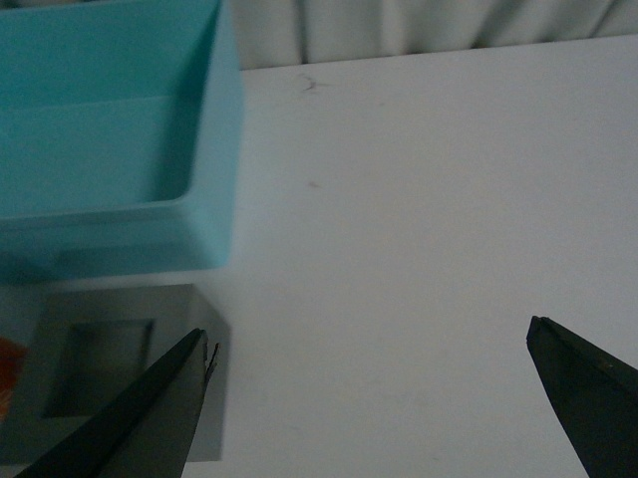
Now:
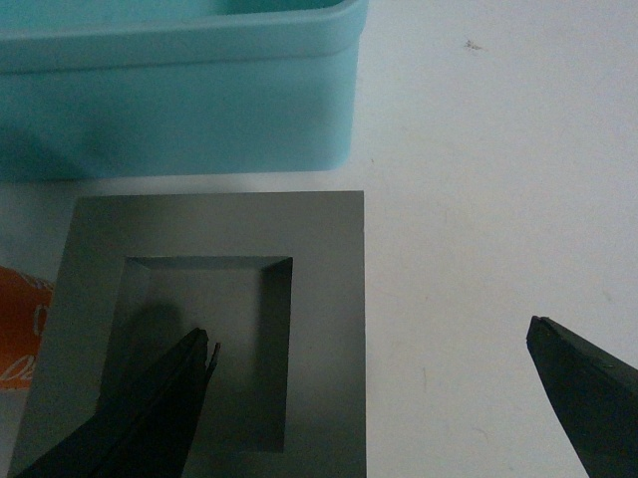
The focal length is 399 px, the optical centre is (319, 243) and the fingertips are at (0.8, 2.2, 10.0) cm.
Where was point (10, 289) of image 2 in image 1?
[2, 348]
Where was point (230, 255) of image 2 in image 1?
[125, 319]
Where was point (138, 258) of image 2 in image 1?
[76, 324]
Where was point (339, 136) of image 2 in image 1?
[212, 250]
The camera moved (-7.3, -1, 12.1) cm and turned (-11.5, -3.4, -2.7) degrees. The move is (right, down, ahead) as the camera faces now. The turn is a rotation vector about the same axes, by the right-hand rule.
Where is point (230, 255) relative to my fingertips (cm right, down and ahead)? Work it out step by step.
Same point in image 1: (125, 319)
Lens distortion: small
Without the rotation = (125, 319) rotated by (11.5, 3.4, 2.7) degrees = (155, 229)
Shift in x = 155 - 230 = -75 px
Pixels from centre = 155 - 319 = -164 px
Depth = (focal length · move right - pixels from centre · move ahead) / shift = (399 · (-7.3) - (-164) · 12.1) / (-75) = (-2912.7 - (-1984.4)) / (-75) = -928.3 / (-75) = 12.4 cm
Right of the camera = (x - centre x) · depth / focal length = (230 - 319) · 12.4 / 399 = -2.8 cm
Down from the camera = (y - centre y) · depth / focal length = (255 - 243) · 12.4 / 399 = 0.4 cm
Offset = (right, down, depth) - fingertips = (-2.8, 0.4, 12.4) - (0.8, 2.2, 10.0) = (-3.6, -1.8, 2.4) cm
Between the fingers? no
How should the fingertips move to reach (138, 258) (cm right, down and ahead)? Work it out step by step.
Same point in image 1: (76, 324)
Lens distortion: small, but the parallax is too slight for a reliable depth
Depth by eye ≈ 12.3 cm
Right of the camera = (x - centre x) · depth / focal length = (138 - 319) · 12.3 / 399 = -5.6 cm
Down from the camera = (y - centre y) · depth / focal length = (258 - 243) · 12.3 / 399 = 0.5 cm
Offset = (right, down, depth) - fingertips = (-5.6, 0.5, 12.3) - (0.8, 2.2, 10.0) = (-6.4, -1.7, 2.3) cm
Between the fingers? no
